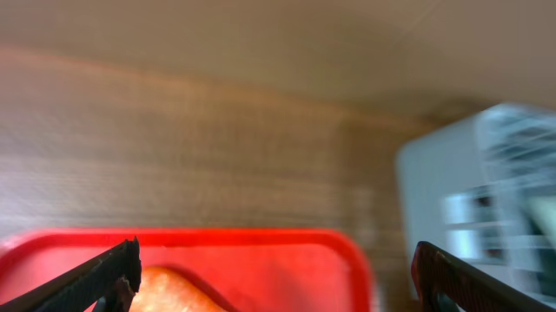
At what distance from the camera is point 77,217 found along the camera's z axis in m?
0.221

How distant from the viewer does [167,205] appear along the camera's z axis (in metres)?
0.242

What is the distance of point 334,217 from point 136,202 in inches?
7.19

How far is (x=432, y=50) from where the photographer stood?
247 millimetres

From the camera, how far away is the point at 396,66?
0.268 meters

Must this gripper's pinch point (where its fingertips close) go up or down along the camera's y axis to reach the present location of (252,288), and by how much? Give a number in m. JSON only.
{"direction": "down", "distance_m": 0.078}

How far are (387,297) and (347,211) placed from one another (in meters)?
0.089

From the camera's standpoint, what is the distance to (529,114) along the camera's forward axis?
0.867 ft

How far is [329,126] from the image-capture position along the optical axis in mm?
316

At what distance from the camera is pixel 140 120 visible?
10.21 inches

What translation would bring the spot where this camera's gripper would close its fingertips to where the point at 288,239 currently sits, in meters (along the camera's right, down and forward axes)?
(0.010, 0.041, 0.159)

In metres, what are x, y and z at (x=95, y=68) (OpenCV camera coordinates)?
(-0.173, -0.083, 0.263)

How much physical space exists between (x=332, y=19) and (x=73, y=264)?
0.271 meters

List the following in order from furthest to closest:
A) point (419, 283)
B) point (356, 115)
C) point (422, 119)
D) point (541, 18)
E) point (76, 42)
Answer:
point (422, 119) → point (356, 115) → point (76, 42) → point (541, 18) → point (419, 283)

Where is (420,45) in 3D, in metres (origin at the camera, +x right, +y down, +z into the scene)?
(0.122, -0.096, 0.242)

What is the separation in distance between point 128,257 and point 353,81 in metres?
0.264

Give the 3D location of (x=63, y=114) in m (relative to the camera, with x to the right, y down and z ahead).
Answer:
(-0.187, -0.037, 0.243)

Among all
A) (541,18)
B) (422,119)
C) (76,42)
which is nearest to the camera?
(541,18)

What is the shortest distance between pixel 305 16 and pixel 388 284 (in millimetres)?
256

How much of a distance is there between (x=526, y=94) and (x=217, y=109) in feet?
1.092

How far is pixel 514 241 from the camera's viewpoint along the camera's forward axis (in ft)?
0.674

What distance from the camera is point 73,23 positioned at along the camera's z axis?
0.747 feet

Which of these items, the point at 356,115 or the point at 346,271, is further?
the point at 356,115

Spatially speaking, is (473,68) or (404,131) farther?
(404,131)

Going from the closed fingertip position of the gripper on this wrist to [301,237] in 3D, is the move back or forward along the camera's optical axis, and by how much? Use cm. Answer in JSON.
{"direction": "forward", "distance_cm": 15.9}

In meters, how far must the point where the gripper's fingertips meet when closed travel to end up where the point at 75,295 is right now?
0.056

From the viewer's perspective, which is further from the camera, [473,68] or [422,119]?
[422,119]
